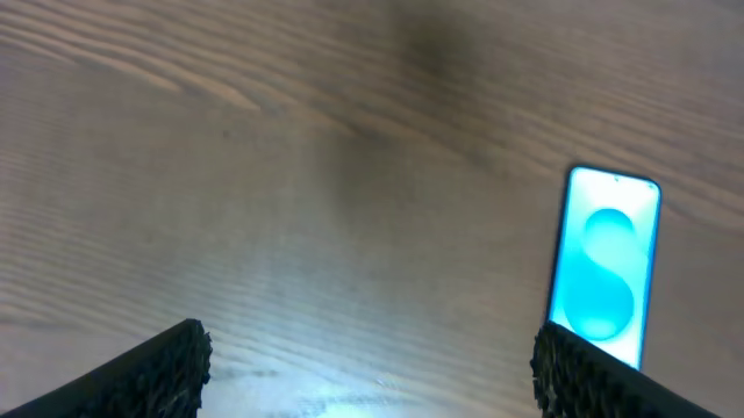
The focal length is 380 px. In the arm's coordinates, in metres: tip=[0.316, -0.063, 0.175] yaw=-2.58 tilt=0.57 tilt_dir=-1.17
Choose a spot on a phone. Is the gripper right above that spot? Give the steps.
Phone: at (602, 267)
Where the gripper would land: (346, 280)
Offset right in the image ≈ 0.192 m
Offset up in the image ≈ 0.012 m
Image right, in the arm's axes = (cos(yaw), sin(yaw)) = (cos(-2.58), sin(-2.58)) = (-0.846, -0.533)
Image up, in the arm's axes = (-sin(yaw), cos(yaw)) = (0.533, -0.846)
Move = offset right · image right + offset up · image up = 0.192 · (-0.846, -0.533) + 0.012 · (0.533, -0.846) = (-0.156, -0.112) m
New position = tip + move = (0.316, -0.063) + (-0.156, -0.112) = (0.160, -0.175) m
Length of the move = √((-0.156)² + (-0.112)²) = 0.192 m
Lined up (within 0.02 m)? 0.192 ≥ 0.02, so no
